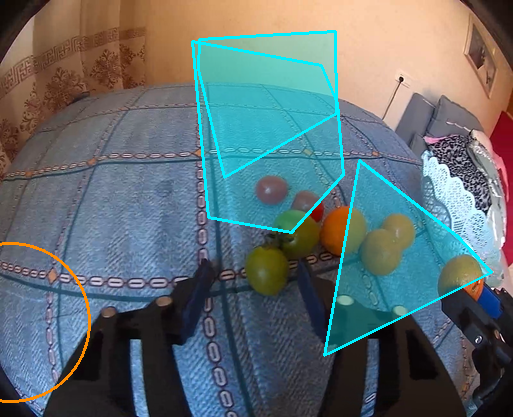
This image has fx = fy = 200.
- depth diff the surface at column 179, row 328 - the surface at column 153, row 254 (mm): -58
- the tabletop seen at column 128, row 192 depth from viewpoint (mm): 149
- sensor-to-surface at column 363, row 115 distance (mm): 378
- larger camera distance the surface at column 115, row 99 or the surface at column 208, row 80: surface at column 208, row 80
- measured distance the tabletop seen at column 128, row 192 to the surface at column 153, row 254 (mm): 67
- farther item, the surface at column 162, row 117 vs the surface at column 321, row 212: surface at column 162, row 117
